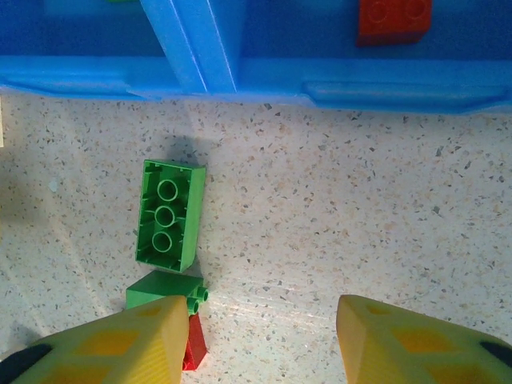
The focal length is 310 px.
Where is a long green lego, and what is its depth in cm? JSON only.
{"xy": [173, 187], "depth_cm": 18.9}
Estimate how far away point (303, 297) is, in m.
0.196
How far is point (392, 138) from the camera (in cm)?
17.2
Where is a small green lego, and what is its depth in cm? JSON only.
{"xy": [158, 284], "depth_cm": 19.6}
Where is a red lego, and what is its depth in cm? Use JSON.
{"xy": [388, 22], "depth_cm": 14.5}
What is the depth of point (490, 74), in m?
0.112
